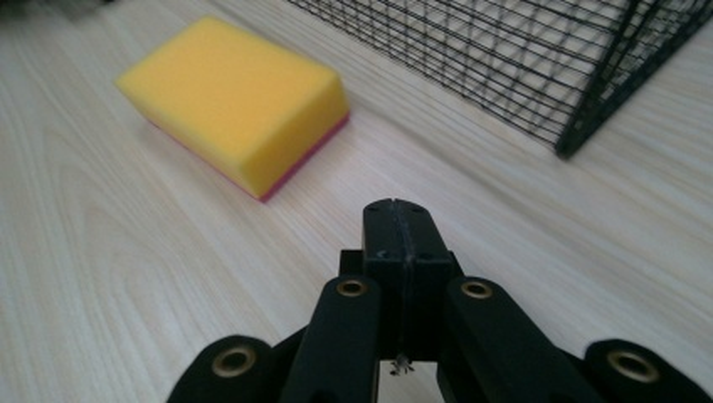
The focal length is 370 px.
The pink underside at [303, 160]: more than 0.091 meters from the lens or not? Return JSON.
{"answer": true}
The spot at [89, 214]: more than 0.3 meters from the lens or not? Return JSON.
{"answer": false}
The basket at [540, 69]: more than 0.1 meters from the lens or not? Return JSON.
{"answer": true}
